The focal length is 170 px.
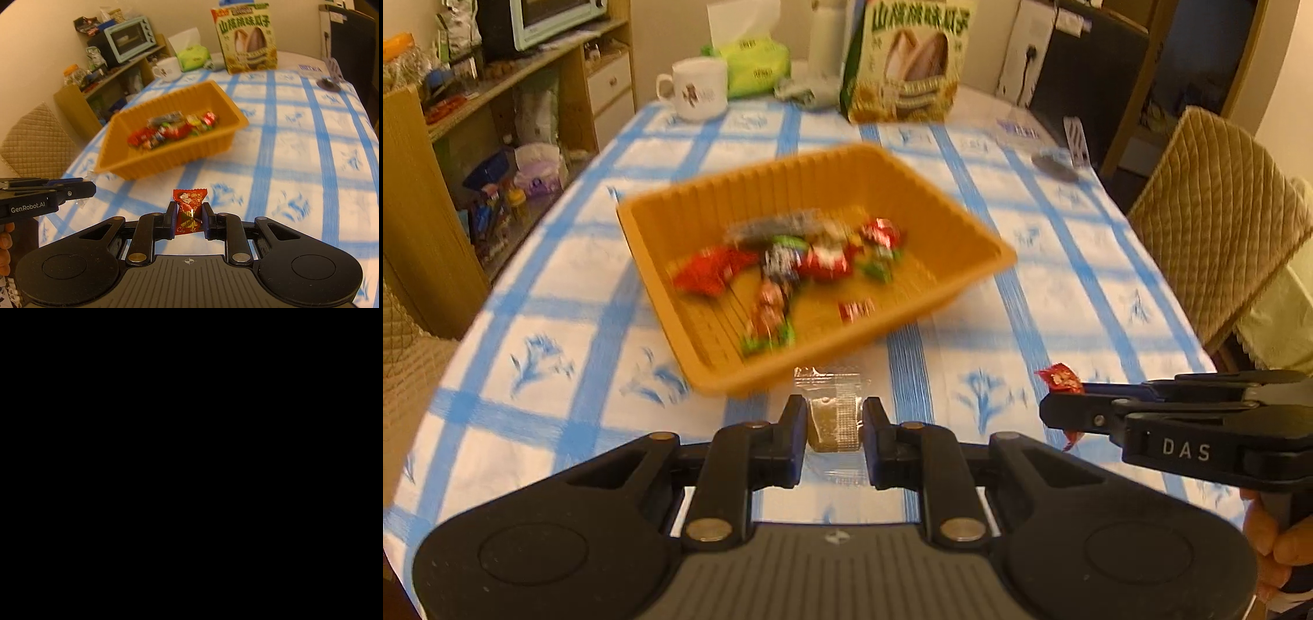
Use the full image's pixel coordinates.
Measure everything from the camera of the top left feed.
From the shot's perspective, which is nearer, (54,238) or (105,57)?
(54,238)

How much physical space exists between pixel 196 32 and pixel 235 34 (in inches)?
9.34

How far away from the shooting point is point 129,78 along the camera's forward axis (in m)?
1.25

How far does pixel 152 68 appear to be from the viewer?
1.19m

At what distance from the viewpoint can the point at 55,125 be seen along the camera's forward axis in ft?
2.70

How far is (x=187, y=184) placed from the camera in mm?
294

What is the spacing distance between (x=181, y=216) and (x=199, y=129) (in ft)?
0.83

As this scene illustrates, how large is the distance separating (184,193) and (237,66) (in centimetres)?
54.2

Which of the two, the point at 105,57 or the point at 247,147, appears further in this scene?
the point at 105,57

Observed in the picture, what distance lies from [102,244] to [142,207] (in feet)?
0.77

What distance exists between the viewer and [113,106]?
1.20m

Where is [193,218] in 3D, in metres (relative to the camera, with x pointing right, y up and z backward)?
(0.003, -0.042, -0.132)

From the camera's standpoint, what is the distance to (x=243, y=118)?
0.27 metres

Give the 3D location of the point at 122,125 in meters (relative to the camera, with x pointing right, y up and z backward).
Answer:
(-0.169, 0.098, -0.421)

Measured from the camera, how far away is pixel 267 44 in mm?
444

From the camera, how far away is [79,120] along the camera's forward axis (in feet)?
3.21

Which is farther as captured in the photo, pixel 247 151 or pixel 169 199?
pixel 247 151

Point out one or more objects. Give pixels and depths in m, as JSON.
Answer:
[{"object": "worktop", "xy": [296, 166], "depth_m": 0.255}, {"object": "red-wrapped candy", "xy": [190, 214], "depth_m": 0.135}]
